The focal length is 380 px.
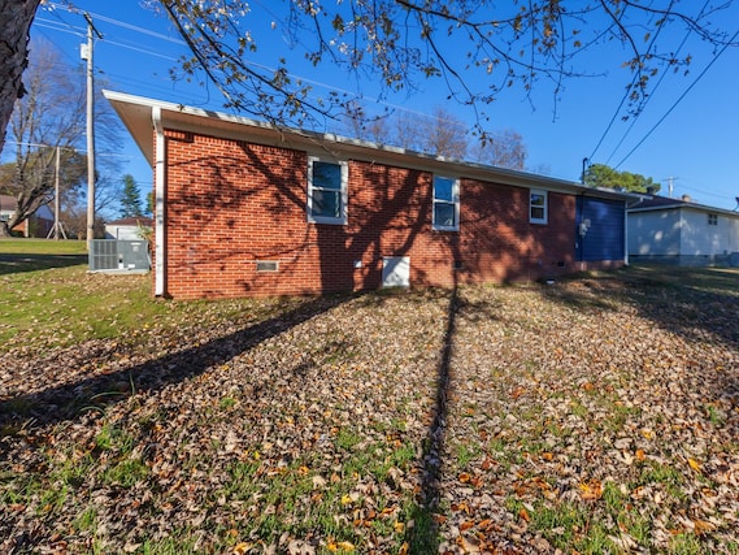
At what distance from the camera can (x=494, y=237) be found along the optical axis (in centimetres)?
1113

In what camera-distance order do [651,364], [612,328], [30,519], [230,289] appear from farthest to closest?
[230,289] → [612,328] → [651,364] → [30,519]

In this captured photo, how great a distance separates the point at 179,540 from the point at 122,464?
95 cm

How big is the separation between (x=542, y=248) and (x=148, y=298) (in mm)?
11014

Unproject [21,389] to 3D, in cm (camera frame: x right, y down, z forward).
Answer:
(-337, 108, 387)

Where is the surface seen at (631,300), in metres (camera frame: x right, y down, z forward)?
(5.96, 0.52, 8.43)

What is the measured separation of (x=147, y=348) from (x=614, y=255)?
1595 cm

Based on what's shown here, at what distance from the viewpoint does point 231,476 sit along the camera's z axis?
9.05ft

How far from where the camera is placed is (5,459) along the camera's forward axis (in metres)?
2.79

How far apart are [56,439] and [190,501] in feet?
4.53

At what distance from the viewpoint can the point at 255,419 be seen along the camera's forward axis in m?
3.51

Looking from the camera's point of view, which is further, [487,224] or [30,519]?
[487,224]

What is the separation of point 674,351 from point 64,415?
23.0ft

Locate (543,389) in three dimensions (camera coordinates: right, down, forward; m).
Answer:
(1.90, 1.21, 4.09)

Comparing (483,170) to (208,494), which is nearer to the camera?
(208,494)

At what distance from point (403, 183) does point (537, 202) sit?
5.29 metres

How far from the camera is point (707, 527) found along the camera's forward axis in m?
2.24

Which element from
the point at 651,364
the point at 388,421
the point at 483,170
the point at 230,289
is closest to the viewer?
the point at 388,421

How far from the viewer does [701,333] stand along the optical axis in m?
5.89

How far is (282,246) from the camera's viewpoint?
8.24 metres

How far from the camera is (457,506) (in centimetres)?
245

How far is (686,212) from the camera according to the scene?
64.0 feet
